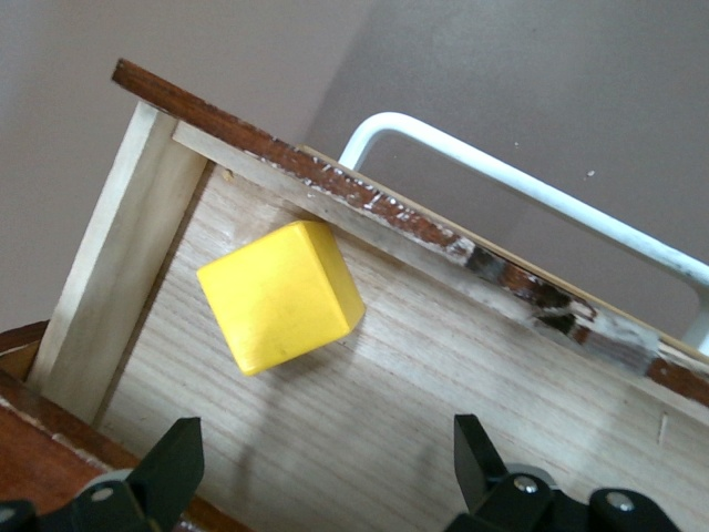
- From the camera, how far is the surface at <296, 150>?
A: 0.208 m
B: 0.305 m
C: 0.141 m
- C
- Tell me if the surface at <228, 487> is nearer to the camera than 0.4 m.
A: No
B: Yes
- B
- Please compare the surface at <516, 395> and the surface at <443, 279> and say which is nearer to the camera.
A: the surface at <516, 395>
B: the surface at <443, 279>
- B
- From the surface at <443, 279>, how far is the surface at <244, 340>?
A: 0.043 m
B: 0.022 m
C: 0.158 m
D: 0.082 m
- D
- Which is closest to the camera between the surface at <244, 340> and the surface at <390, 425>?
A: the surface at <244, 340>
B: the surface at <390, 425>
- A
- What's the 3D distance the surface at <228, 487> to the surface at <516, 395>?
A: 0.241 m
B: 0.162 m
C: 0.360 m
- B
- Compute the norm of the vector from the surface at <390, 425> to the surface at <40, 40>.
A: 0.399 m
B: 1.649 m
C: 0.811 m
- A
